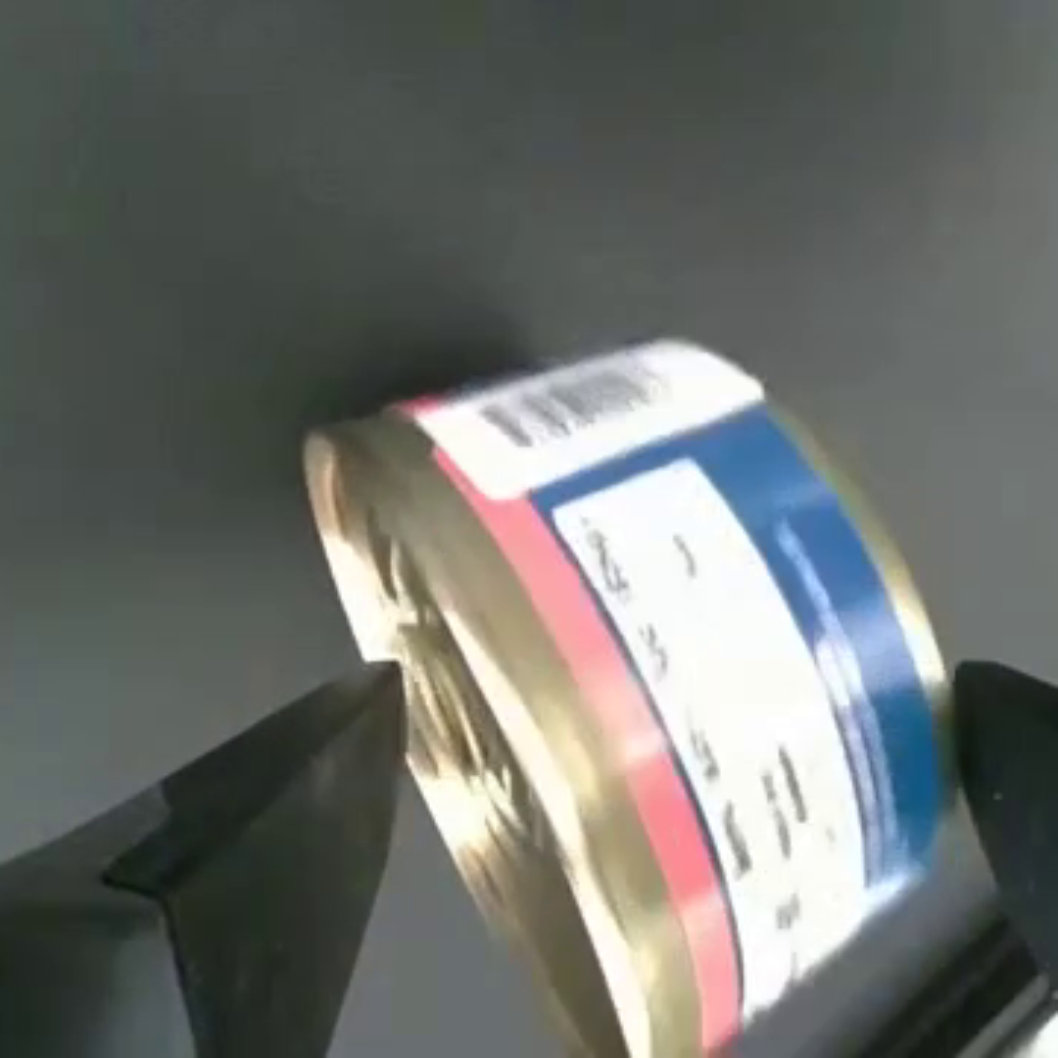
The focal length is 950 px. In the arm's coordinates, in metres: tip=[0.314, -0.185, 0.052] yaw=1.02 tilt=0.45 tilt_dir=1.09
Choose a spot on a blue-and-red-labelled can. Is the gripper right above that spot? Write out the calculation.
Blue-and-red-labelled can: at (621, 571)
Going straight down, the gripper lands at: (673, 696)
Offset right in the image ≈ -0.015 m
Offset up in the image ≈ 0.022 m
Image right, in the arm's axes = (cos(yaw), sin(yaw)) = (cos(1.02), sin(1.02)) = (0.523, 0.852)
Image up, in the arm's axes = (-sin(yaw), cos(yaw)) = (-0.852, 0.523)
Move = offset right · image right + offset up · image up = -0.015 · (0.523, 0.852) + 0.022 · (-0.852, 0.523) = (-0.027, -0.001) m
Goal = tip + move = (0.314, -0.185) + (-0.027, -0.001) = (0.287, -0.186) m
Length of the move = √((-0.027)² + (-0.001)²) = 0.027 m
Lined up (within 0.02 m)? 0.027 ≥ 0.02, so no
